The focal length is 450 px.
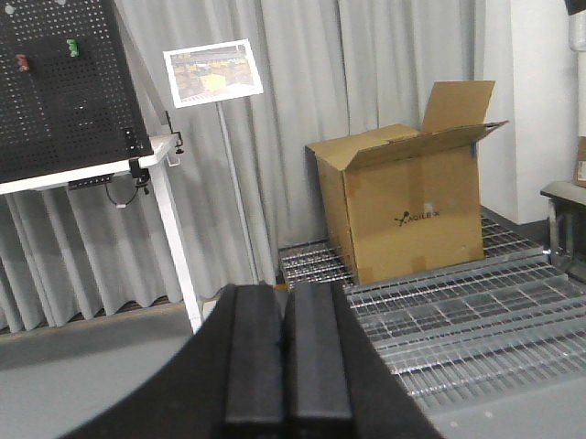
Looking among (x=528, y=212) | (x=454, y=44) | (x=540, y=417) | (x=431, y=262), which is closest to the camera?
(x=540, y=417)

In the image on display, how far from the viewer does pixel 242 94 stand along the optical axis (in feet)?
4.994

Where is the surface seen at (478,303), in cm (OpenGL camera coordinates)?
(68.9, -36.6, -160.7)

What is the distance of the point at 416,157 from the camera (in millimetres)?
1601

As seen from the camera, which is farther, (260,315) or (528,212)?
(528,212)

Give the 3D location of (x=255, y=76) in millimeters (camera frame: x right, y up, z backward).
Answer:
(-90, 420, -1543)

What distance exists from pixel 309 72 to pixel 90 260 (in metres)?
1.343

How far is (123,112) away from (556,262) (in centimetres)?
166.2

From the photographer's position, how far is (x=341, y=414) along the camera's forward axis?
0.236 ft

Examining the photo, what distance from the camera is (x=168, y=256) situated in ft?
7.140

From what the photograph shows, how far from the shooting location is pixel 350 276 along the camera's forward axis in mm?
1793

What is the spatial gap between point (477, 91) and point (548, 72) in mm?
626

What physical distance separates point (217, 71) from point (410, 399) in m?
1.548

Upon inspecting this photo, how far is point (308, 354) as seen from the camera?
86 millimetres

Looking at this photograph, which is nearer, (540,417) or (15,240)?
(540,417)

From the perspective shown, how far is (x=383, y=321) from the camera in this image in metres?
1.574

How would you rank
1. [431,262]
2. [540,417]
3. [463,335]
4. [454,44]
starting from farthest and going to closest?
1. [454,44]
2. [431,262]
3. [463,335]
4. [540,417]

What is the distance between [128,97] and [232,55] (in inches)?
15.94

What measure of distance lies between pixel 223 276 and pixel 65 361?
2.525 ft

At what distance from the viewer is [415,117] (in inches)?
85.08

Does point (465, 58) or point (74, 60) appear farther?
point (465, 58)

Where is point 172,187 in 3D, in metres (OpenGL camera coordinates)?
(-0.511, 0.054, -2.106)

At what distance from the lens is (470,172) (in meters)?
1.658
